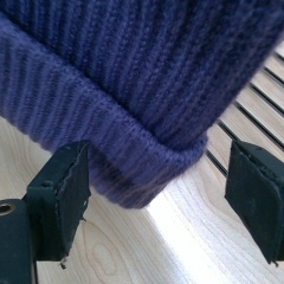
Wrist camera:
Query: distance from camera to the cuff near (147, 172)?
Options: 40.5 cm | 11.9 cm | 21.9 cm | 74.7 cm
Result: 11.9 cm
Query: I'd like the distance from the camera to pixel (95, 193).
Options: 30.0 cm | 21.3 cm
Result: 21.3 cm
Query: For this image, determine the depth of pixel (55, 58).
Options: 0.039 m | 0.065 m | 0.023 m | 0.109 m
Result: 0.109 m
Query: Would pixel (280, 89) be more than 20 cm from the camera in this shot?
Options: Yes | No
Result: Yes
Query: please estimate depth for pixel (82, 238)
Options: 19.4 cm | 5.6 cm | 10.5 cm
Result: 19.4 cm
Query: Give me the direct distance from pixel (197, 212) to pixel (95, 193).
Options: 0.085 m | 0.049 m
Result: 0.085 m
